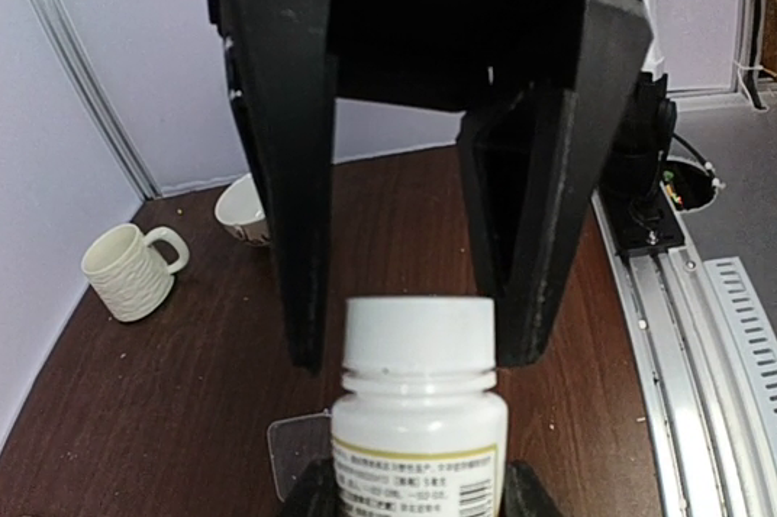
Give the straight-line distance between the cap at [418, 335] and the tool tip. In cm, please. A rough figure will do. 4
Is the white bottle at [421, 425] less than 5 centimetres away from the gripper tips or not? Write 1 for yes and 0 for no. 1
